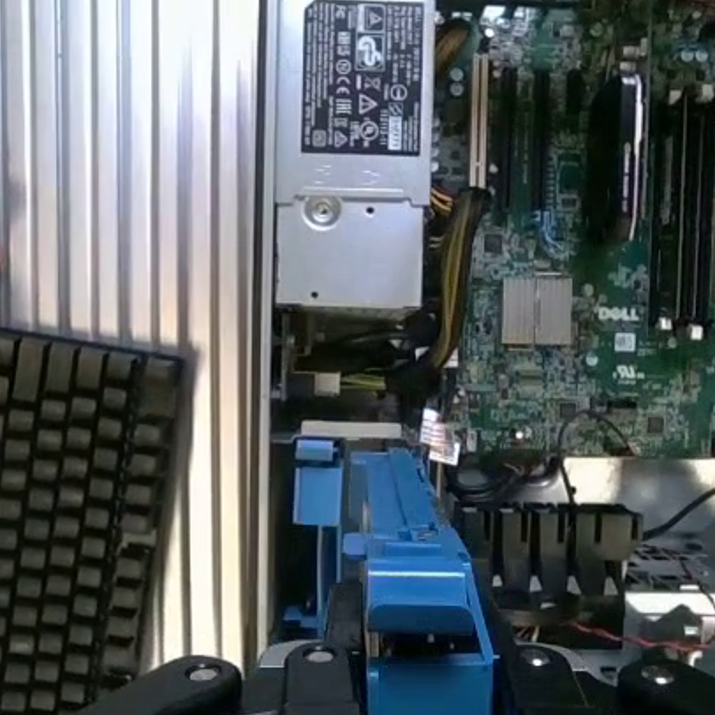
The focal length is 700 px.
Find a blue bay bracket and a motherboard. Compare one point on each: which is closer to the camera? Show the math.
Blue bay bracket: at (432, 700), depth: about 11.4 cm
Motherboard: at (694, 273), depth: about 43.8 cm
Comparison: 11.4 < 43.8
Answer: blue bay bracket
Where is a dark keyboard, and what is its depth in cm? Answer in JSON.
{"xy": [71, 467], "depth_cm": 43.5}
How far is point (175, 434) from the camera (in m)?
0.47
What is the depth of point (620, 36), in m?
0.39
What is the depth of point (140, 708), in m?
0.09
